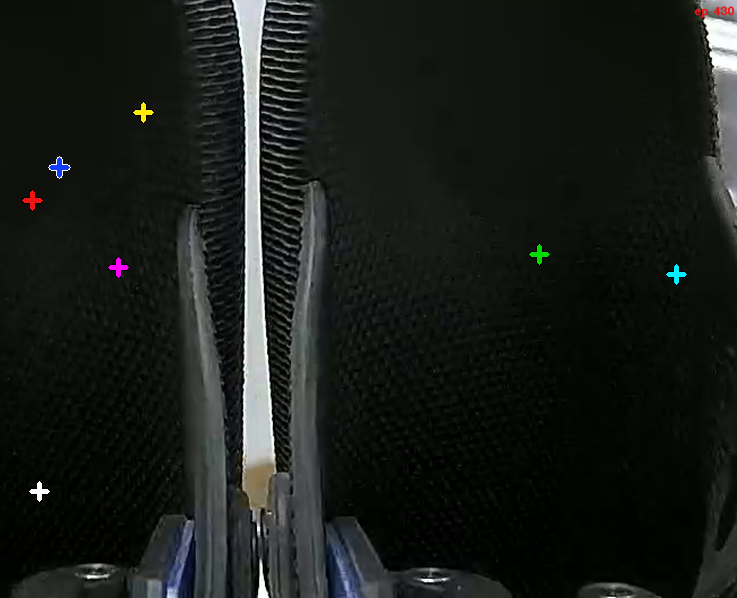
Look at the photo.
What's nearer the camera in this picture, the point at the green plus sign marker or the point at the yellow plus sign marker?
the point at the yellow plus sign marker

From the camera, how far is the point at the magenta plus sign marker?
13.9 cm

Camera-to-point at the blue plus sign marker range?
13.7 cm

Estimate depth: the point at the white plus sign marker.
13.9 cm

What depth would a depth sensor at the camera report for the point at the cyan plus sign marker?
15.3 cm

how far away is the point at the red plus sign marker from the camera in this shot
13.8 cm

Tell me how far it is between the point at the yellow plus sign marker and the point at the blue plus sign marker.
1.8 cm

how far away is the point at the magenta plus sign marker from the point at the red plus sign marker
2.0 cm

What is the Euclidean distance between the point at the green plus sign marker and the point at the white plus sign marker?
10.2 cm

